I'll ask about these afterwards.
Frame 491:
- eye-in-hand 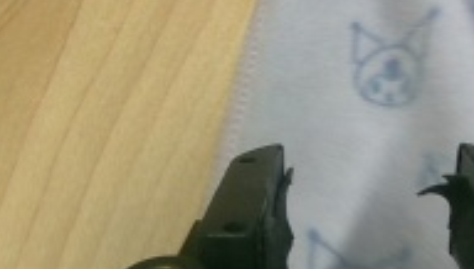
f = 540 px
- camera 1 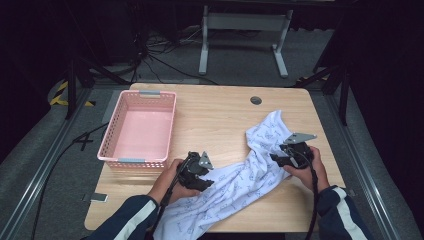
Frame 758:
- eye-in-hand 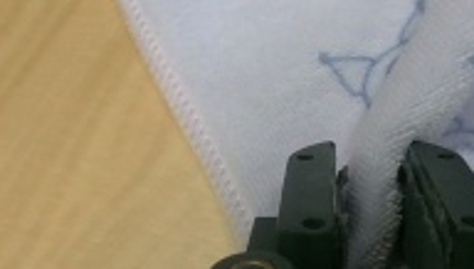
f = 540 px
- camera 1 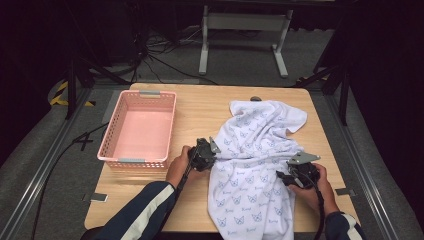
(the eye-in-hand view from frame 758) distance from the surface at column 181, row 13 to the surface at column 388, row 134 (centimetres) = 6.3
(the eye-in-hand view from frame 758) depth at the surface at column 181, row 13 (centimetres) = 14.1
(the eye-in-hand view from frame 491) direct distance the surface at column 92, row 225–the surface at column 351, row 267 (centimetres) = 6.9
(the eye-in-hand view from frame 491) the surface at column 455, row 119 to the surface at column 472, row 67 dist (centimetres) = 1.8
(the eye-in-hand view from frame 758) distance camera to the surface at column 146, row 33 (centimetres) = 14.5
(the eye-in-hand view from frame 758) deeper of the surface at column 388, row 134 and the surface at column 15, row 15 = surface at column 15, row 15
